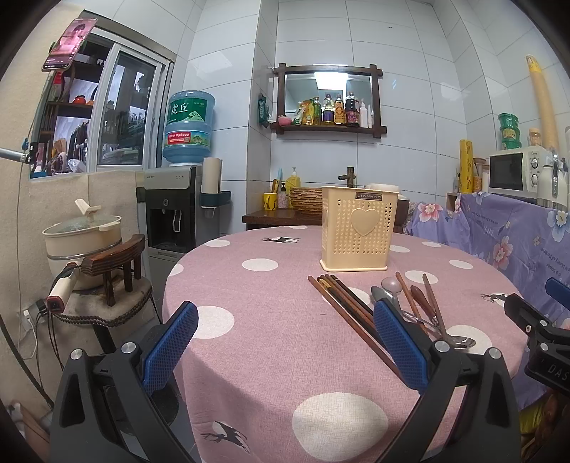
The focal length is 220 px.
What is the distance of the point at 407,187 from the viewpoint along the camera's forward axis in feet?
4.210

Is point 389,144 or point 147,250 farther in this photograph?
point 389,144

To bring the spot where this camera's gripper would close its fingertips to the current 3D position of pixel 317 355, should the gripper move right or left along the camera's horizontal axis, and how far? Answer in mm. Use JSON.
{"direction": "right", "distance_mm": 30}

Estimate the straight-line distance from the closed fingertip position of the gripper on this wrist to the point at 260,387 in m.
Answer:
0.089

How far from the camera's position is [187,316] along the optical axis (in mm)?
93

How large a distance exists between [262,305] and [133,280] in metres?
0.478

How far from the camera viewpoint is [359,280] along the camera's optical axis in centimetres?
35.9

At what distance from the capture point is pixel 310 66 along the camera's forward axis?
3.869 ft

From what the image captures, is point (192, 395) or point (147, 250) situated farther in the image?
point (147, 250)

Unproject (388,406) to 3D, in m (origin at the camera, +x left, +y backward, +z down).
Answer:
(-0.079, -0.118, 0.129)

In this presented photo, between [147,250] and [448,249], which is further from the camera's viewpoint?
[147,250]

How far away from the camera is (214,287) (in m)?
0.321

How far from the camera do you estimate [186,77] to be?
1039 mm

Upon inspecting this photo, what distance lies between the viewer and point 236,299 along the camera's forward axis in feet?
0.944

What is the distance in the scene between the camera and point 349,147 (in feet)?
4.313

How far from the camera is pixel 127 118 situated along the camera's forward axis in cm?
81.7

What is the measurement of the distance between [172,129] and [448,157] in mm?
1730

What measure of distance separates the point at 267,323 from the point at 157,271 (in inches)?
40.69

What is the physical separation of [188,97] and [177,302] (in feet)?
3.330

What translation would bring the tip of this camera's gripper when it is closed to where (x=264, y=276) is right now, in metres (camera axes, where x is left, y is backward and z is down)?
(0.036, -0.237, 0.030)

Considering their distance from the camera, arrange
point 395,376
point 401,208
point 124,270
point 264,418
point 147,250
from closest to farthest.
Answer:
point 264,418, point 395,376, point 124,270, point 401,208, point 147,250

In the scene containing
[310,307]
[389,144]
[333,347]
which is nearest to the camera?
[333,347]

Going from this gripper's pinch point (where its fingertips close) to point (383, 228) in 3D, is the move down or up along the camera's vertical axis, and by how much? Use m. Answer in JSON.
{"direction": "up", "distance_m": 0.055}

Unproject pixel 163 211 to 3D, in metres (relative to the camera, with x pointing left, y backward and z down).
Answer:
(0.608, -0.964, -0.139)

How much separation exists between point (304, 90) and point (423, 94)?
887 mm

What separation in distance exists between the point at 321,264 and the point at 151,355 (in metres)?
0.378

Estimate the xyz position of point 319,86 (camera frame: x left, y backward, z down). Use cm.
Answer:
(-23.6, -125.8, -107.7)
